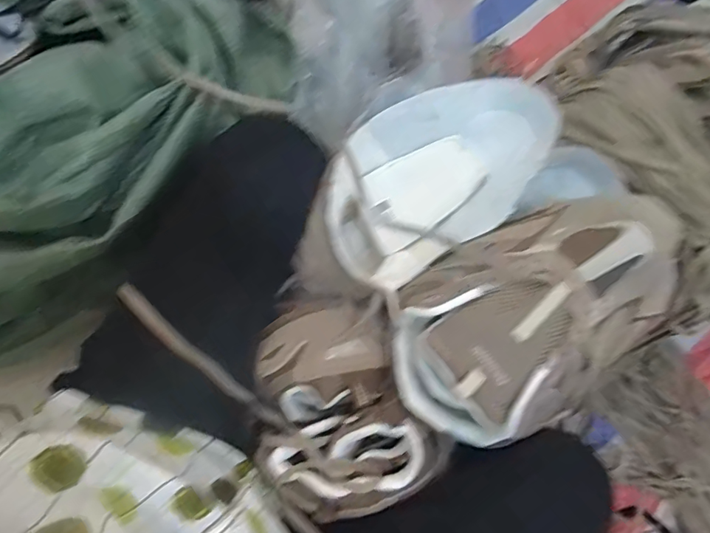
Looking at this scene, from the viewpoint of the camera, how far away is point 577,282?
0.385 metres

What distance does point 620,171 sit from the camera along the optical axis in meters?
0.499

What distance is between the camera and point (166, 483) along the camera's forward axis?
339mm

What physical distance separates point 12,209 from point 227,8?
0.281m

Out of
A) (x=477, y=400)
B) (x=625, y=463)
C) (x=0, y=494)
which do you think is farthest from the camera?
(x=625, y=463)

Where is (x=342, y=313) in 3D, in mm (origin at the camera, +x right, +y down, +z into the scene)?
(-12, 43, 449)

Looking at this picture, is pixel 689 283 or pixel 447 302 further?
pixel 689 283

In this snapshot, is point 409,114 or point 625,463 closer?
point 409,114

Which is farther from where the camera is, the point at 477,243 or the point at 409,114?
the point at 409,114

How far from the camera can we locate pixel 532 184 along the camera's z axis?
1.679ft

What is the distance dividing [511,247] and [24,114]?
0.400m

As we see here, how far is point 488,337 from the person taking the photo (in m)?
0.370

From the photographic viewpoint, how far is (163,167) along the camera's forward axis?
17.51 inches

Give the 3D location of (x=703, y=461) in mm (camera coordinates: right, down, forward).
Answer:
(522, 292, 741)

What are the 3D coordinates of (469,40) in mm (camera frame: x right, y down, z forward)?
(226, -449, 981)

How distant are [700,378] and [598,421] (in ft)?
0.623

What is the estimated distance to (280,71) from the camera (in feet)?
1.793

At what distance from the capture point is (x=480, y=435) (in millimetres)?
393

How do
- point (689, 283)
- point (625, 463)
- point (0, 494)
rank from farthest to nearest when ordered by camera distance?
point (625, 463)
point (689, 283)
point (0, 494)

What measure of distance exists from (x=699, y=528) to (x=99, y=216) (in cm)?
90.1

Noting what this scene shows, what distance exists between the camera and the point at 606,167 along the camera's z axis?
501 millimetres

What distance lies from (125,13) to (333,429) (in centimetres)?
41.2

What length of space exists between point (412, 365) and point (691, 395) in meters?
0.629
